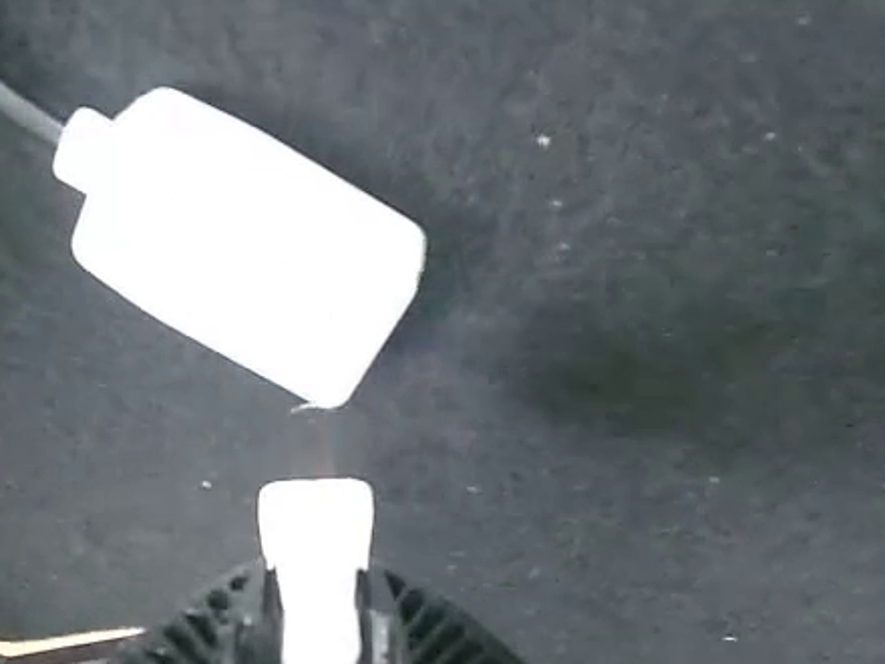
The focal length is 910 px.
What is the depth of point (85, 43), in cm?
13.9
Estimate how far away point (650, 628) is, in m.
0.203
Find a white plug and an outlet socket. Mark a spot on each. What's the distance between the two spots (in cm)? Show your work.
White plug: at (316, 530), depth: about 12.2 cm
Outlet socket: at (244, 270), depth: about 13.2 cm
Offset in the image plane: about 3.9 cm
Depth offset = 13.2 - 12.2 = 1.0 cm
Total distance = sqrt(offset in the image plane^2 + depth offset^2) = sqrt(3.9^2 + 1.0^2) = 4.0 cm
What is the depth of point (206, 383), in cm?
17.5
